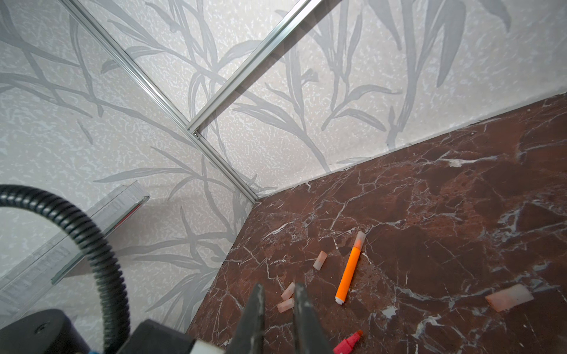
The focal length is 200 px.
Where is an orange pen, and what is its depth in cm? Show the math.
Pixel: (355, 253)
Opposite edges: (338, 303), (361, 232)
Span in pixels = sqrt((361 - 338)**2 + (303 - 232)**2) = 75 px
Actual span ~ 13.3 cm
Depth = focal length * actual span / span in pixels = 200 * 13.3 / 75 = 35.5 cm
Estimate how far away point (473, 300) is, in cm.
24.5
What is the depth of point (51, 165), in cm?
51.5
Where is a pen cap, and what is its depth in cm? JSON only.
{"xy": [361, 235], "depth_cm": 39.9}
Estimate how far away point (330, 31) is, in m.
0.45
